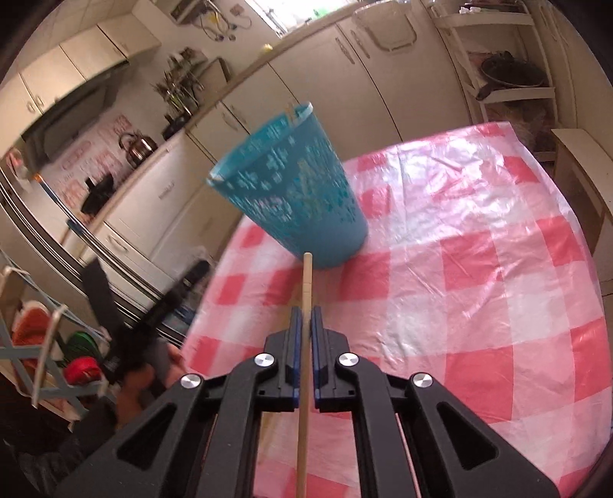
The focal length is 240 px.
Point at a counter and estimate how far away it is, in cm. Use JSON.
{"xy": [252, 75], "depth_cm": 86.7}
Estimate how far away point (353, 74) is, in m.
0.760
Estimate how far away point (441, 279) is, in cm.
18.3
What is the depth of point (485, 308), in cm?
14.2
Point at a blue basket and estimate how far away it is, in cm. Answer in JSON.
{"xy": [295, 192], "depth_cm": 19.5}
